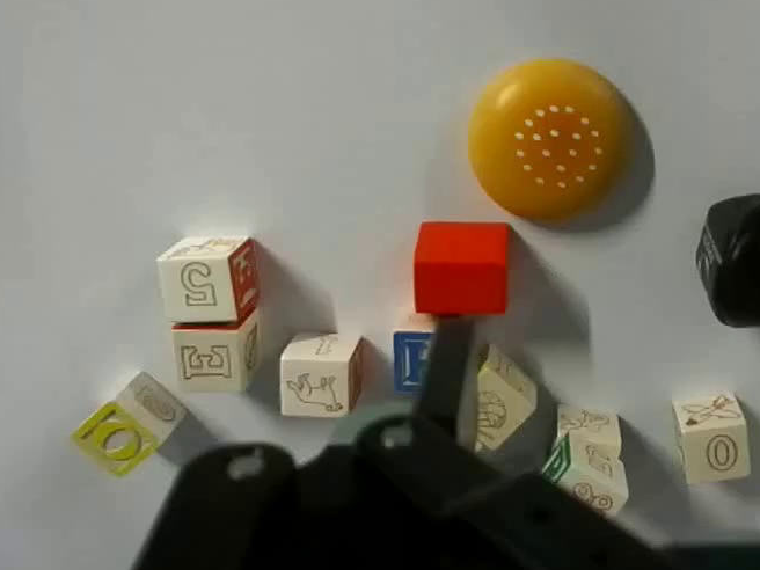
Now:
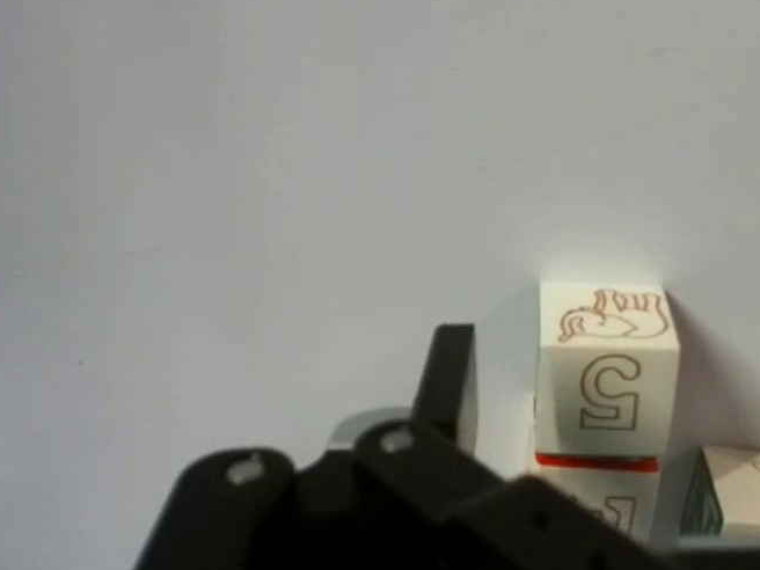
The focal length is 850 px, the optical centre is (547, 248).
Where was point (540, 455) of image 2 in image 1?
[175, 324]
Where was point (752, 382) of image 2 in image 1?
[316, 290]
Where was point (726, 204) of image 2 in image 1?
[272, 187]
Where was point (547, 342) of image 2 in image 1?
[161, 259]
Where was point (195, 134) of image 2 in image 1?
out of view
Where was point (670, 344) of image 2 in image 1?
[223, 256]
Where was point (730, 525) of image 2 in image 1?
[284, 362]
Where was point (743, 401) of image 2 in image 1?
[314, 302]
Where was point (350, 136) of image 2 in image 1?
[70, 166]
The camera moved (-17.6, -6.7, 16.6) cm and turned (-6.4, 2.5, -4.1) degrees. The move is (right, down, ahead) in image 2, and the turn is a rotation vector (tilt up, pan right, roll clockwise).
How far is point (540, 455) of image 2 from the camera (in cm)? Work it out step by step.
Same point in image 1: (175, 324)
Lens distortion: small
Without the rotation = (175, 324) rotated by (6.4, -2.5, 4.1) degrees = (130, 201)
Parallax in x = 130 − 540 = -410 px
Pixels from centre = 130 − 547 = -417 px
Depth = (focal length × move right − pixels from centre × move ahead) / parallax = (850 × (-17.6) − (-417) × 16.6) / (-410) = (-14960 − (-6922.2)) / (-410) = -8037.8 / (-410) = 19.6 cm
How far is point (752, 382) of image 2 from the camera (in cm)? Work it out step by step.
Same point in image 1: (316, 290)
Lens distortion: small
Without the rotation = (316, 290) rotated by (6.4, -2.5, 4.1) degrees = (276, 177)
Parallax in x = 276 − 752 = -476 px
Pixels from centre = 276 − 547 = -271 px
Depth = (focal length × move right − pixels from centre × move ahead) / parallax = (850 × (-17.6) − (-271) × 16.6) / (-476) = (-14960 − (-4498.6)) / (-476) = -10461.4 / (-476) = 22.0 cm
